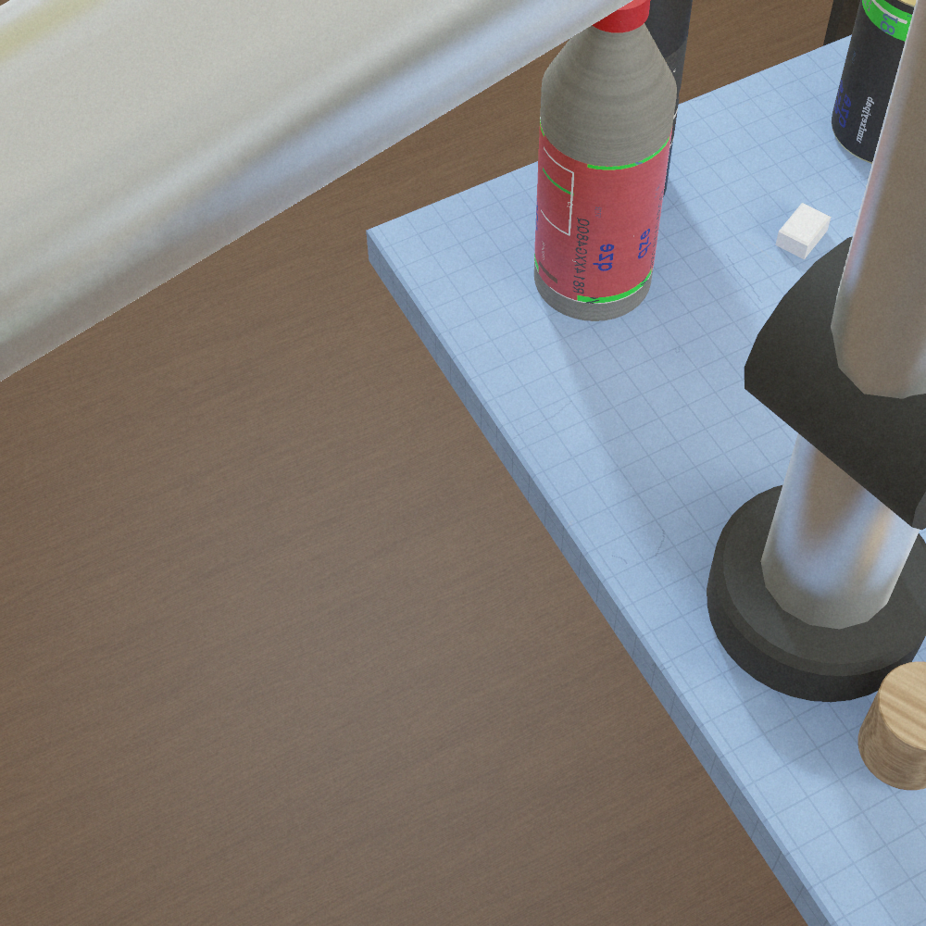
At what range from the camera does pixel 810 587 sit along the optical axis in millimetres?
688

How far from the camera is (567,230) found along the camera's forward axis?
800 mm

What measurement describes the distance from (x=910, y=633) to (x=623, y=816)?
0.989m

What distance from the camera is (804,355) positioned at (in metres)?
0.584

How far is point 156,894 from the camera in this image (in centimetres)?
161.1

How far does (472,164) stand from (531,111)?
13.1 cm

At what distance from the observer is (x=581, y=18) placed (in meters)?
0.312

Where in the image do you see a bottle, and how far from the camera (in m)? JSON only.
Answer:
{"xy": [602, 167], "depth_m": 0.755}

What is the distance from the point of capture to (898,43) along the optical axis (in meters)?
0.837

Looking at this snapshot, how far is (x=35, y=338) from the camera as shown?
0.978 feet

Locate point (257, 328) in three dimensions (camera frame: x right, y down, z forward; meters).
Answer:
(-0.262, -0.172, 2.017)

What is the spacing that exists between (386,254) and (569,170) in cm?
15.1

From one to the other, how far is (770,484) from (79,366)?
4.457 feet

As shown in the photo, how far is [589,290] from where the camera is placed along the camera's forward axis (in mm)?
831

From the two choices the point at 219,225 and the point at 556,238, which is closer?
the point at 219,225

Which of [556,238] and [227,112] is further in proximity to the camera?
[556,238]

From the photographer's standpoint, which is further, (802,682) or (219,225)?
(802,682)

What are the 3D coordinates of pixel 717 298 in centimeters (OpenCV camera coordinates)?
(13.8, -8.9, 86.0)
